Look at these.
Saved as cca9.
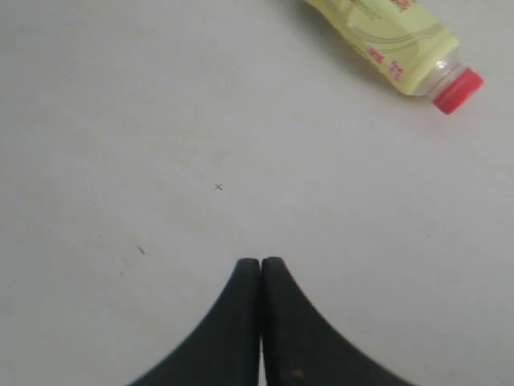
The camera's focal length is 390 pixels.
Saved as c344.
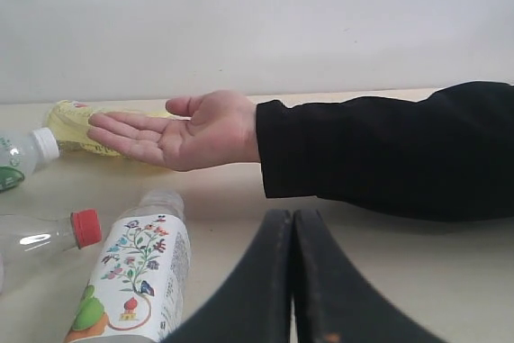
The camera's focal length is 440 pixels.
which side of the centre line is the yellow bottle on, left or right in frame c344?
left
